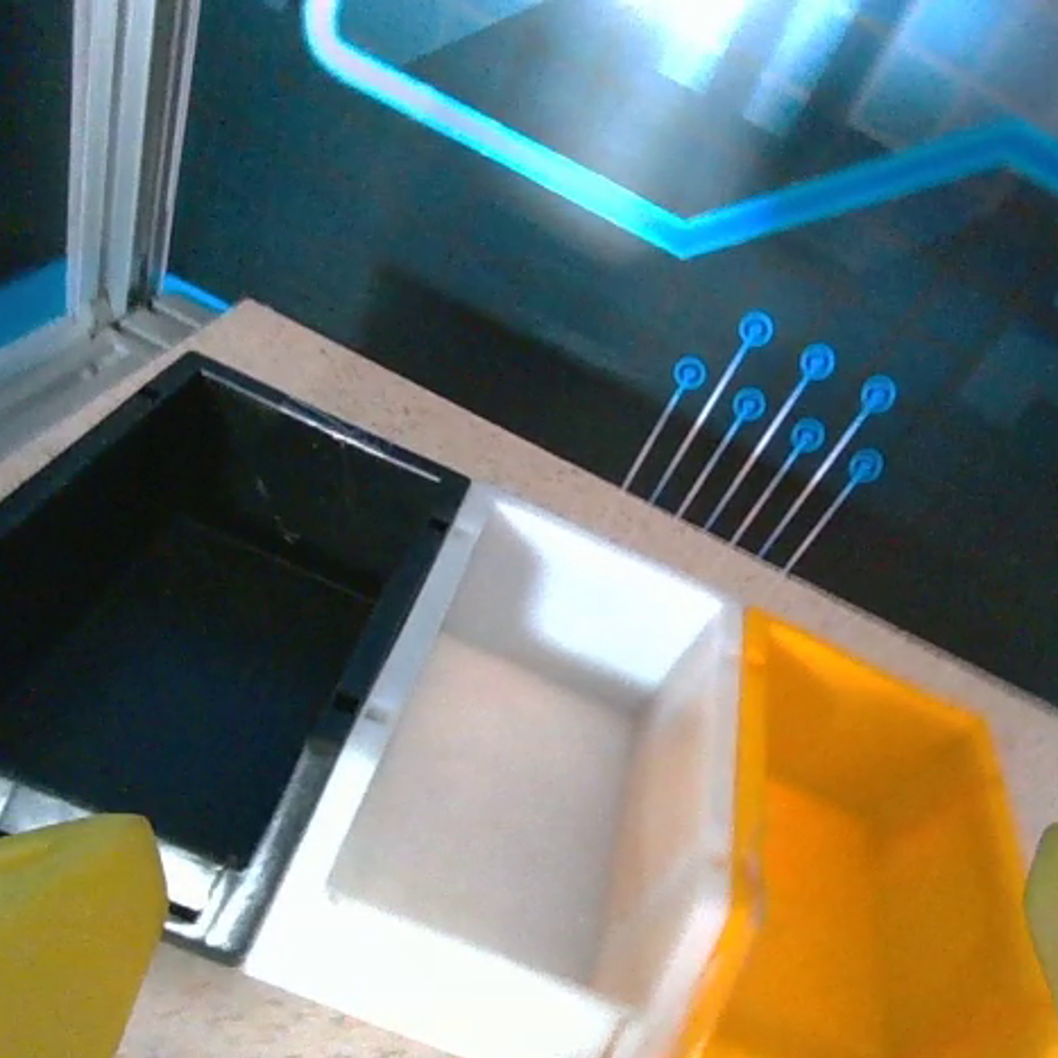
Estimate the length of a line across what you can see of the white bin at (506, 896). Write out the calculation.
True size ~ 12.0 cm
Edge pixels: (356, 725), (729, 891)
Size in the image = sqrt((729 - 356)**2 + (891 - 725)**2) = 408 px
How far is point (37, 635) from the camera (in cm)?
29.6
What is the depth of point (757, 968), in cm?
33.4
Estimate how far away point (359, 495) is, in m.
0.35
